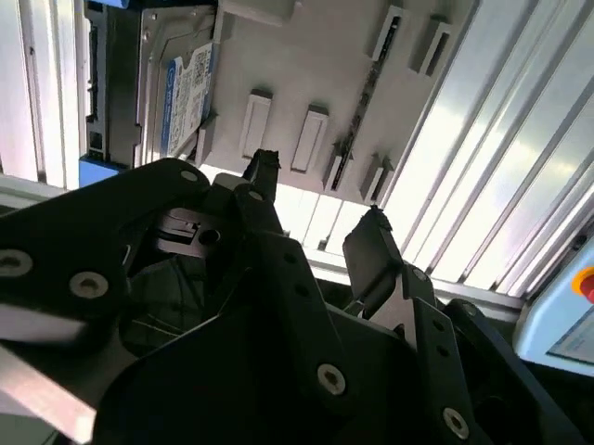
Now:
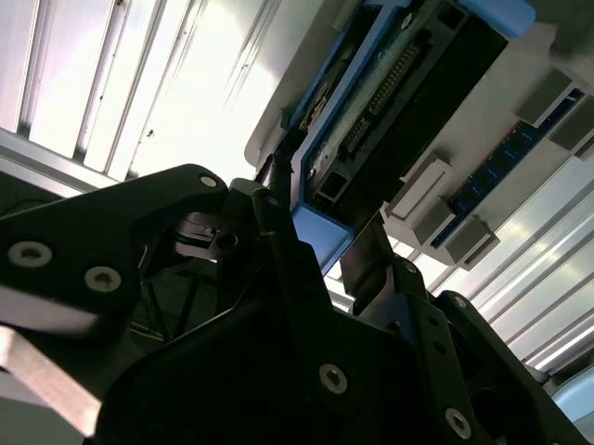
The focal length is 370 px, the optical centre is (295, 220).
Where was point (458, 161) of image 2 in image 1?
[336, 109]
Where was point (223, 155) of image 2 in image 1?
hidden
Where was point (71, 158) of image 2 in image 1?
[35, 181]
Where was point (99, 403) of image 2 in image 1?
on the gripper
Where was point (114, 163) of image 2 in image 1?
[69, 178]
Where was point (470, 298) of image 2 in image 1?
[410, 236]
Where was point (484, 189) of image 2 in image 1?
[356, 128]
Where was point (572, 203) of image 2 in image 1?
[467, 122]
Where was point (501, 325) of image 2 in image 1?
[453, 257]
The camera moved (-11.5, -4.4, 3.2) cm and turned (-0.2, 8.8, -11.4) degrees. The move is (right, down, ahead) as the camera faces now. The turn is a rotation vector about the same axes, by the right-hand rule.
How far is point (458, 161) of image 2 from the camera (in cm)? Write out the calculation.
In image 1: (336, 109)
Lens distortion: small
Without the rotation = (336, 109) rotated by (0.2, -8.8, 11.4) degrees = (300, 113)
Parallax in x = 300 - 458 = -158 px
Pixels from centre = 300 - 295 = 5 px
Depth = (focal length × move right - pixels from centre × move ahead) / parallax = (370 × (-11.5) - 5 × 3.2) / (-158) = (-4255 - 16) / (-158) = -4271 / (-158) = 27.0 cm
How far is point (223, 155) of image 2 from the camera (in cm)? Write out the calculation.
In image 1: hidden, so can't triangulate
Depth ≈ 27.5 cm
